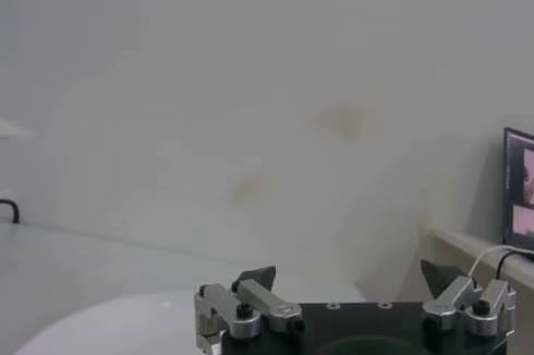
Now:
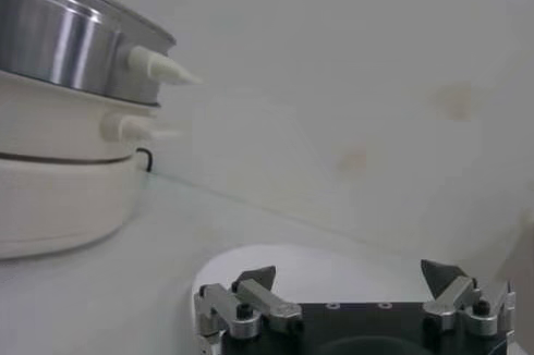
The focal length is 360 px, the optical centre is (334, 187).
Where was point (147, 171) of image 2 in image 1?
[14, 223]
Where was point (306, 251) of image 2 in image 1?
[179, 296]
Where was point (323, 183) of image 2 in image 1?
[216, 216]
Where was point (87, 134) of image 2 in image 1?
out of view
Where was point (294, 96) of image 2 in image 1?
[176, 130]
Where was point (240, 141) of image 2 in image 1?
[120, 181]
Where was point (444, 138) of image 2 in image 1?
[334, 159]
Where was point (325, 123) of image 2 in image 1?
[212, 155]
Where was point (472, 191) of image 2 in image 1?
[368, 207]
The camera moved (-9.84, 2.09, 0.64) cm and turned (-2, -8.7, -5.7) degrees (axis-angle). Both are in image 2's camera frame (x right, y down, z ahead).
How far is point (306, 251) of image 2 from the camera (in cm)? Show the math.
Same point in image 1: (179, 296)
Lens distortion: small
With the camera's turn undone = (179, 296) rotated by (2, 8.7, 5.7) degrees = (233, 265)
Shift in x = 233 - 306 = -73 px
Pixels from centre = 233 - 334 = -101 px
Depth = (focal length · move right - pixels from centre · move ahead) / shift = (360 · (-9.84) - (-101) · 0.64) / (-73) = (-3542.4 - (-64.64)) / (-73) = -3477.76 / (-73) = 47.6 cm
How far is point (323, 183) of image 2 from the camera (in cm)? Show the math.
Same point in image 1: (216, 216)
Lens distortion: small
With the camera's turn undone = (216, 216) rotated by (2, 8.7, 5.7) degrees = (273, 194)
Shift in x = 273 - 323 = -50 px
Pixels from centre = 273 - 334 = -61 px
Depth = (focal length · move right - pixels from centre · move ahead) / shift = (360 · (-9.84) - (-61) · 0.64) / (-50) = (-3542.4 - (-39.04)) / (-50) = -3503.36 / (-50) = 70.1 cm
